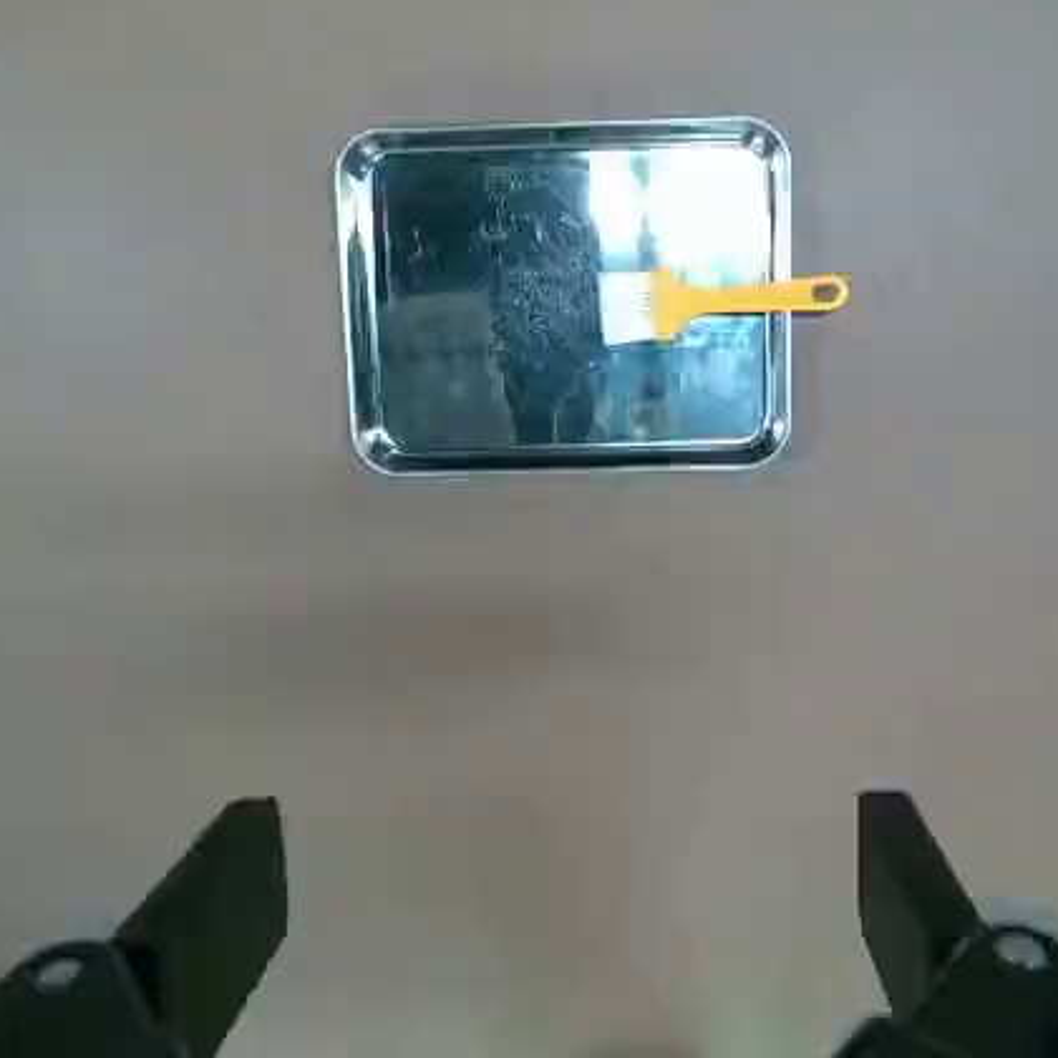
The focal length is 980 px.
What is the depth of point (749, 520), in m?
0.612
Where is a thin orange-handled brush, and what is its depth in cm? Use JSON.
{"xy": [656, 303], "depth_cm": 58.7}
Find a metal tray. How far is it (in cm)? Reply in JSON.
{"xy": [482, 233], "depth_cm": 58.7}
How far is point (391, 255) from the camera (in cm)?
58.9
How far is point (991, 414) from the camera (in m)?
0.598
